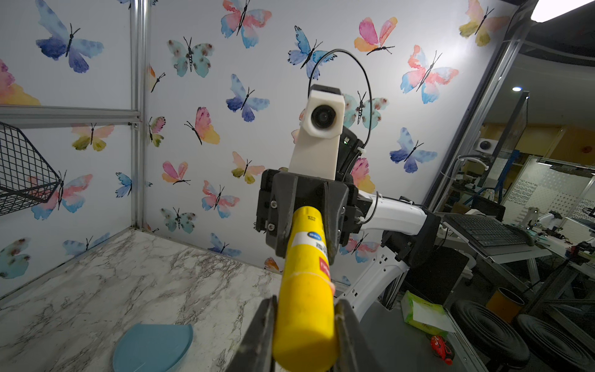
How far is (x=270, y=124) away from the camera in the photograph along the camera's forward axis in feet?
2.216

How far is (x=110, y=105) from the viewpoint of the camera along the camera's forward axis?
0.600m

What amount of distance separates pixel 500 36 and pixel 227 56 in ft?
2.493

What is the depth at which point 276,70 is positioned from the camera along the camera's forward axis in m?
0.624

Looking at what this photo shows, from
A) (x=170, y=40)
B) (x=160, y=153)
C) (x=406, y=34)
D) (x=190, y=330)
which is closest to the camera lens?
(x=190, y=330)

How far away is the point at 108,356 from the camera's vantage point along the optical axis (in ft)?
1.440

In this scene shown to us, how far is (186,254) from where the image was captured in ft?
2.480

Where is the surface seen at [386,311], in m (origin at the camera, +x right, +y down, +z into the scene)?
(0.323, 0.426, 0.779)

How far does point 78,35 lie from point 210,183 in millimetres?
458

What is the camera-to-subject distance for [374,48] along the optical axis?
58.8 centimetres

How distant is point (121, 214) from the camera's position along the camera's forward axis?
74.0 centimetres

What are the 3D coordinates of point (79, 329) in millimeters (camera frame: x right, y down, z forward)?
(-496, 292, 467)

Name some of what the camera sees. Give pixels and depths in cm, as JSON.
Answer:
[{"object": "light blue dish", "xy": [151, 347], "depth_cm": 47.1}]

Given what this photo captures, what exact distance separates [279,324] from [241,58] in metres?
0.705

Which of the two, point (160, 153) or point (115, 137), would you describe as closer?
point (115, 137)

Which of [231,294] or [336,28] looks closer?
[336,28]

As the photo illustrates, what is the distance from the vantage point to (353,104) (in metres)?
0.638

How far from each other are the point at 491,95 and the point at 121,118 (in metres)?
1.075
